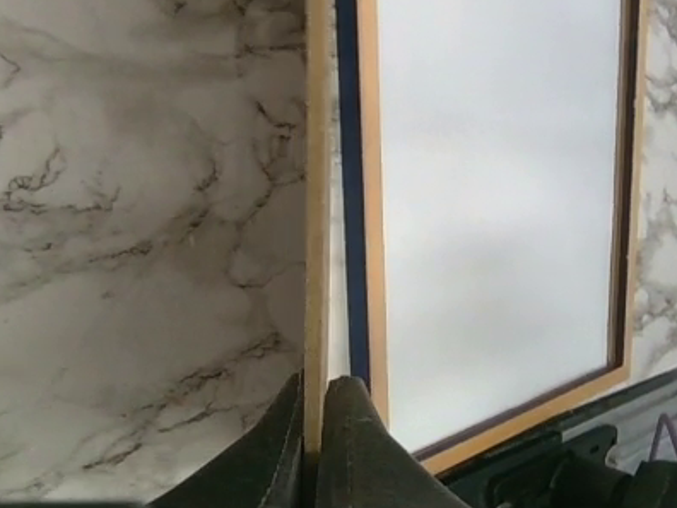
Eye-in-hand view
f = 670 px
Prompt: Which one is more distant from the lens: the point at <262, 40> or the point at <607, 385>?
Response: point at <607, 385>

Prompt: How far does the camera sit from the point at <190, 262>? I need it in meters. A rough figure will do. Leave out the unit.
Response: 0.35

Prompt: At what distance from the camera does the point at <523, 120> appear? I need it in meters. A rough figure will do. Leave out the unit.
Response: 0.52

Prompt: Figure out whether the point at <648, 139> or the point at <508, 341> is nearer the camera.
Response: point at <508, 341>

Prompt: please estimate depth for the point at <595, 190>
I need it in meters. A rough figure will do. Leave out the unit.
Response: 0.59

